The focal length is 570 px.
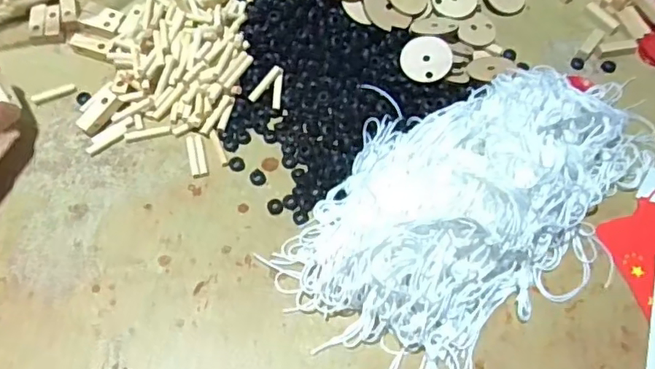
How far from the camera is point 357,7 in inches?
16.22

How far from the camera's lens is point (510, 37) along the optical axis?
44.3 cm

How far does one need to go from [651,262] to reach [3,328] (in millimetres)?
378

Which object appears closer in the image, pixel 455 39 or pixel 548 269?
pixel 548 269

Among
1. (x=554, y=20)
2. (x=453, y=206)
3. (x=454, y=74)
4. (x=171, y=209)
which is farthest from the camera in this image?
(x=554, y=20)

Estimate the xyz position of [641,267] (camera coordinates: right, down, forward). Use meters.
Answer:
(0.186, 0.050, 0.341)

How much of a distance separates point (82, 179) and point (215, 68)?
4.45 inches

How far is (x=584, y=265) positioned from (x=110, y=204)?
0.965 feet

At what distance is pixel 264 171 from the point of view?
14.87 inches

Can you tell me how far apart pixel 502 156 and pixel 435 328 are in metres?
0.10

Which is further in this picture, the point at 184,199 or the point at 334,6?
the point at 334,6

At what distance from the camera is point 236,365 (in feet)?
1.03

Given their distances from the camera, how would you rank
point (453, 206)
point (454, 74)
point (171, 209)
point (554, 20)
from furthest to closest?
point (554, 20) → point (454, 74) → point (171, 209) → point (453, 206)

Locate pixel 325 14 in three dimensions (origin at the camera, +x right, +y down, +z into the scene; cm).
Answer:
(-0.1, -12.2, 40.9)

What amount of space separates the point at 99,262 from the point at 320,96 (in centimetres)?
18.0

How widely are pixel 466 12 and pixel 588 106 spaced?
0.392ft

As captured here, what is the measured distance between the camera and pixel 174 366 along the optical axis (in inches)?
12.39

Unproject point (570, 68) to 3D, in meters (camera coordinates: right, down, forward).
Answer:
(0.179, -0.086, 0.423)

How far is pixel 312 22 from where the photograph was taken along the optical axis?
1.331 ft

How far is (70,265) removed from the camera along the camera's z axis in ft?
1.12

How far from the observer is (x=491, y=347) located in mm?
323

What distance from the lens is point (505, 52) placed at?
430 mm

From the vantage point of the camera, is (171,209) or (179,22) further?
(179,22)
